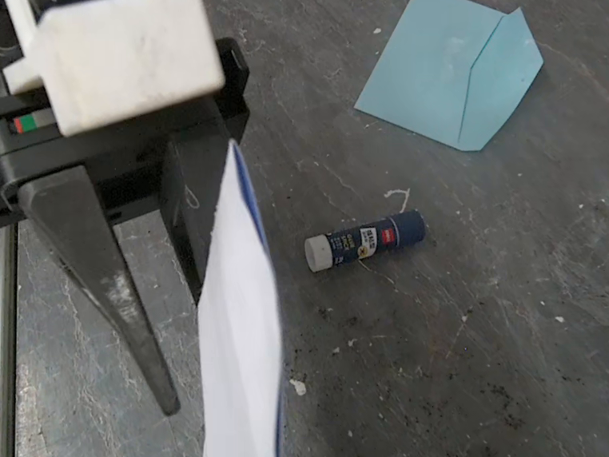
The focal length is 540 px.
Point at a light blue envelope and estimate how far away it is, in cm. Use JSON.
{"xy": [461, 59], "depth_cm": 57.8}
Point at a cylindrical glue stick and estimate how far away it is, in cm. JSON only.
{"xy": [397, 232], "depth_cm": 43.3}
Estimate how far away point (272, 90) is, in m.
0.54
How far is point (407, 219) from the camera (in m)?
0.44
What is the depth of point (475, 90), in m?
0.55
